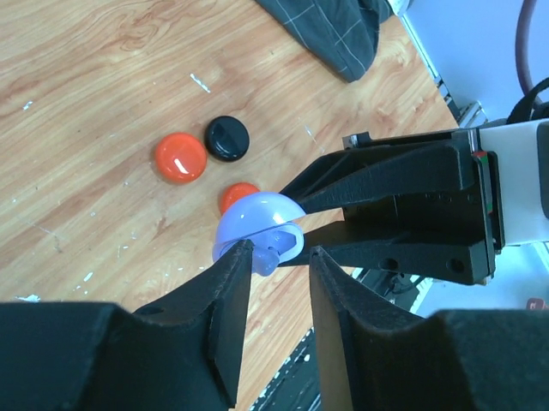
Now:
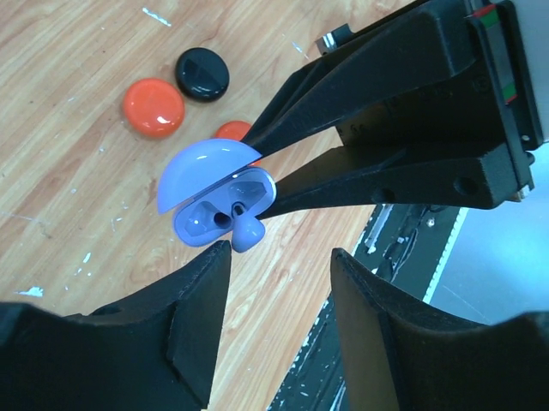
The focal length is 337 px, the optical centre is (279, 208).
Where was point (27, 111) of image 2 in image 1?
[73, 138]
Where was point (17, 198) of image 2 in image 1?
[42, 210]
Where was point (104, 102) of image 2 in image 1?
[139, 143]
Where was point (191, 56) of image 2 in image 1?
[222, 121]
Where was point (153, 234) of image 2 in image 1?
[151, 266]
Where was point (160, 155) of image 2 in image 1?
[175, 198]
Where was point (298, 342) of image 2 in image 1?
[256, 392]
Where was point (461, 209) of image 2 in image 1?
[418, 295]
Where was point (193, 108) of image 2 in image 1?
[212, 163]
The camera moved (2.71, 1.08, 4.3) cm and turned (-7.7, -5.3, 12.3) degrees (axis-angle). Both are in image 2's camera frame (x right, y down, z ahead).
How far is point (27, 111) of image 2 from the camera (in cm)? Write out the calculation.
Match in image 1: (73, 138)
Lens distortion: small
Without the rotation = (73, 138) rotated by (7.7, 5.3, -12.3) degrees = (94, 136)
Shift in x = 94 − 27 = 67 px
Pixels from centre = 94 − 279 = -185 px
Depth = (focal length × move right − pixels from centre × move ahead) / shift = (337 × 2.71 − (-185) × 4.3) / 67 = (913.27 − (-795.5)) / 67 = 1708.77 / 67 = 25.5 cm
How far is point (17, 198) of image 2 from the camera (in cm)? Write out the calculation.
Match in image 1: (42, 210)
Lens distortion: small
Without the rotation = (42, 210) rotated by (7.7, 5.3, -12.3) degrees = (87, 211)
Shift in x = 87 − 17 = 70 px
Pixels from centre = 87 − 279 = -192 px
Depth = (focal length × move right − pixels from centre × move ahead) / shift = (337 × 2.71 − (-192) × 4.3) / 70 = (913.27 − (-825.6)) / 70 = 1738.87 / 70 = 24.8 cm
